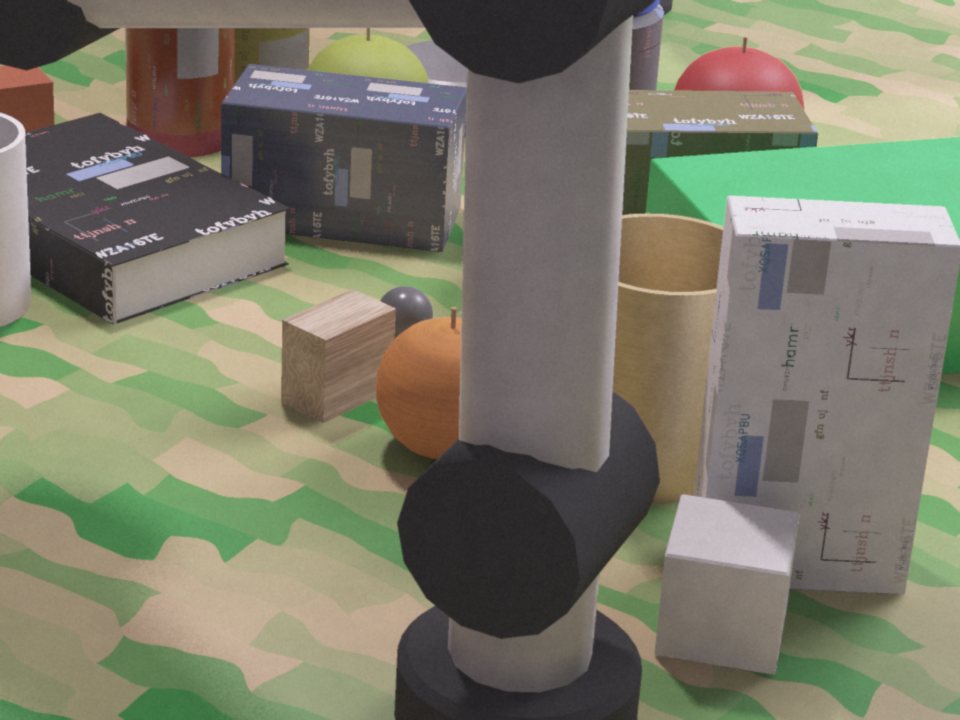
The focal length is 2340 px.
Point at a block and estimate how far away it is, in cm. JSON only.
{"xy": [334, 354], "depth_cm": 112.4}
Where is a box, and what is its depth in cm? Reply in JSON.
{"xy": [349, 153], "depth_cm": 129.7}
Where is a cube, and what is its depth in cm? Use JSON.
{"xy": [726, 584], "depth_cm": 95.3}
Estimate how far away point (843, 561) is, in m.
1.020
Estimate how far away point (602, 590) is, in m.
1.018
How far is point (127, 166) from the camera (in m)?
1.314
